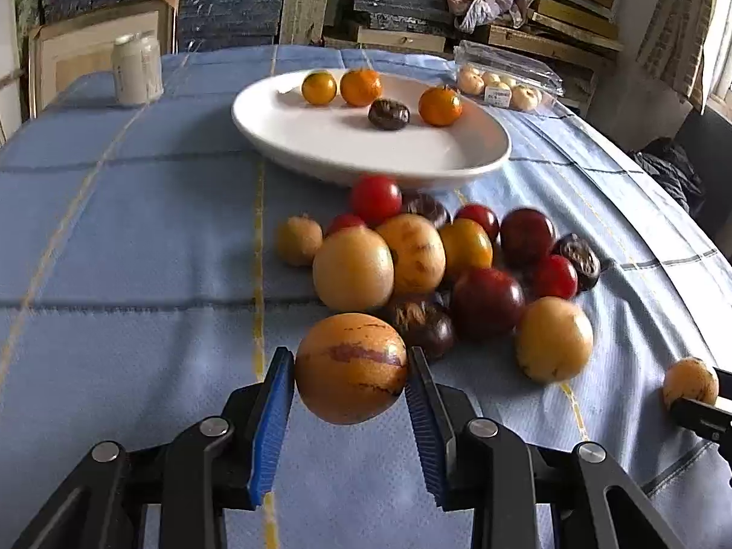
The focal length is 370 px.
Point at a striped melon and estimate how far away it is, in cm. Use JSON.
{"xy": [351, 376], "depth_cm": 10.2}
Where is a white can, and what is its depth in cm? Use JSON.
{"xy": [137, 70], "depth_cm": 34.4}
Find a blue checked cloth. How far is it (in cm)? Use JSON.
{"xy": [107, 275], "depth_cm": 19.3}
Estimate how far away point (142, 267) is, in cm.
20.1
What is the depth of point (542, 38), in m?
1.131
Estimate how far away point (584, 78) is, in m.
1.302
